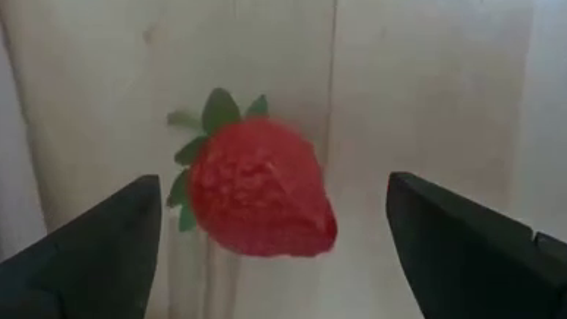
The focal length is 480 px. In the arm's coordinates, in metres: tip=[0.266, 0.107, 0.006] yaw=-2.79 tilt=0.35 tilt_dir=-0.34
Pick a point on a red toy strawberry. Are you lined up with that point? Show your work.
Red toy strawberry: pixel (255, 185)
Spot straight below the gripper: (276, 191)
Offset right in the picture ~ -0.002 m
Offset up in the picture ~ 0.005 m
Picture right, in the arm's axes = (cos(yaw), sin(yaw)) = (cos(-2.79), sin(-2.79)) = (-0.939, -0.344)
Picture up, in the arm's axes = (-sin(yaw), cos(yaw)) = (0.344, -0.939)
Move = offset right * picture right + offset up * picture up = -0.002 * (-0.939, -0.344) + 0.005 * (0.344, -0.939) = (0.004, -0.004) m
Target = tip + move = (0.266, 0.107) + (0.004, -0.004) = (0.270, 0.103) m
Distance to move = sqrt(0.004**2 + (-0.004)**2) = 0.006 m
Lined up (within 0.02 m)? 0.006 < 0.02, so yes
